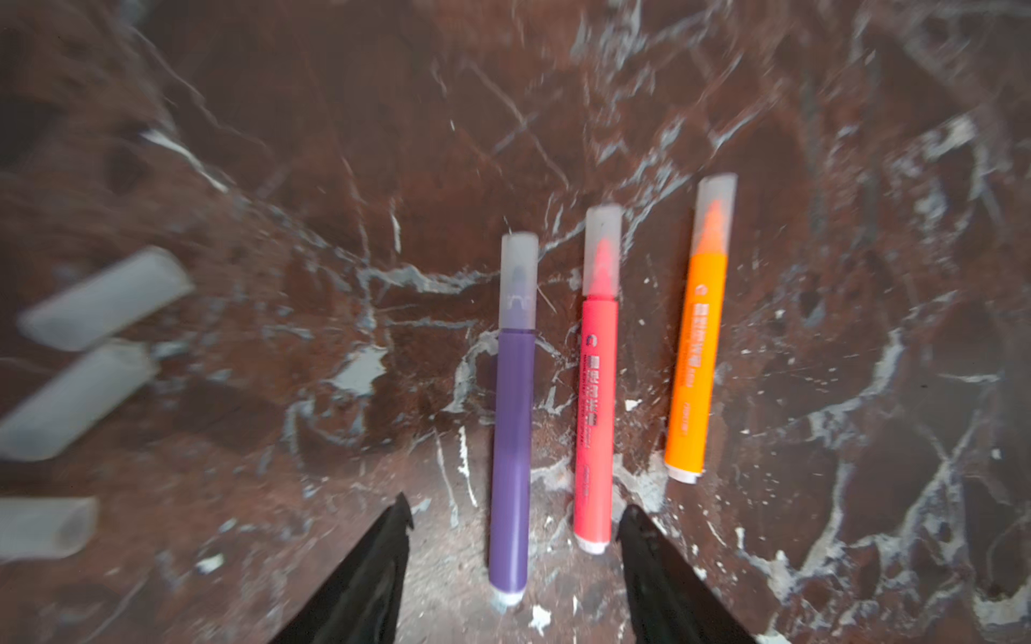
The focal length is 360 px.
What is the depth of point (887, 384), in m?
0.213
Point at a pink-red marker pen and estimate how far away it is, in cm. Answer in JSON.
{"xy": [596, 414], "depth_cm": 15.0}
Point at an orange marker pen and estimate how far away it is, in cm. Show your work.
Pixel: (714, 213)
Opposite edges: (681, 481), (718, 175)
Size in pixels = √((718 − 681)² + (481 − 175)²) = 308 px
Actual size ≈ 13.4 cm
Depth = focal length × actual size / size in pixels = 360 × 13.4 / 308 = 15.7 cm
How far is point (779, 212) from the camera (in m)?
0.195
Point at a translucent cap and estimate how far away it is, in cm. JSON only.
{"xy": [517, 316], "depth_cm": 14.5}
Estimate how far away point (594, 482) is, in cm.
15.0
